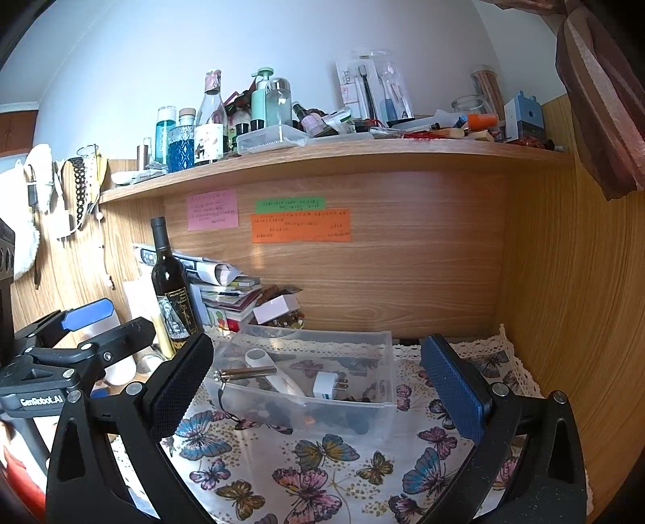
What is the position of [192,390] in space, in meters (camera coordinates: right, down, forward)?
(-0.050, 0.050, 0.083)

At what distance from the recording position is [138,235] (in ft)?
1.521

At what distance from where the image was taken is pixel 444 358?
0.085 meters

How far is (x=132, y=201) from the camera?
0.435m

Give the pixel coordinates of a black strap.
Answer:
(222, 396)

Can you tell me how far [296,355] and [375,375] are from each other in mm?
152

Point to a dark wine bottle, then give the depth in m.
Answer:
(171, 290), 0.372 m

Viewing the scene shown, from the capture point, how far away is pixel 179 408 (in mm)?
71

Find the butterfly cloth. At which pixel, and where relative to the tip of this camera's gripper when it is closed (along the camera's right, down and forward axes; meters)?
(331, 480), offset (0.014, 0.200, 0.072)

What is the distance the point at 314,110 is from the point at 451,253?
0.356m

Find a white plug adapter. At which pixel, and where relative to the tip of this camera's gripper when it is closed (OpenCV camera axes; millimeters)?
[327,385], offset (14, 131, 196)

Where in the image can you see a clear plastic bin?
(379, 419)

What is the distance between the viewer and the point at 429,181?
1.305ft

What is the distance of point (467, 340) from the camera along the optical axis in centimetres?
40.3

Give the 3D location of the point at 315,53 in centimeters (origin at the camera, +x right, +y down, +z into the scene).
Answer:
(-0.4, -45.0, 38.0)

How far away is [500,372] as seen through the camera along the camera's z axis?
12.26 inches

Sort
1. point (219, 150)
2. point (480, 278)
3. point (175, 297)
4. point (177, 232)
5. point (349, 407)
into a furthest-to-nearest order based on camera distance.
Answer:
point (177, 232) → point (480, 278) → point (175, 297) → point (219, 150) → point (349, 407)

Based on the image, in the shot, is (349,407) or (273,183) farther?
(273,183)

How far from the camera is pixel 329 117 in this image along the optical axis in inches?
8.07

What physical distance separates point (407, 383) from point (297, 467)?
21.4 cm

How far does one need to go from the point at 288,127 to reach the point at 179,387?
0.762 feet

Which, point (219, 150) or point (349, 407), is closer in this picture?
point (349, 407)
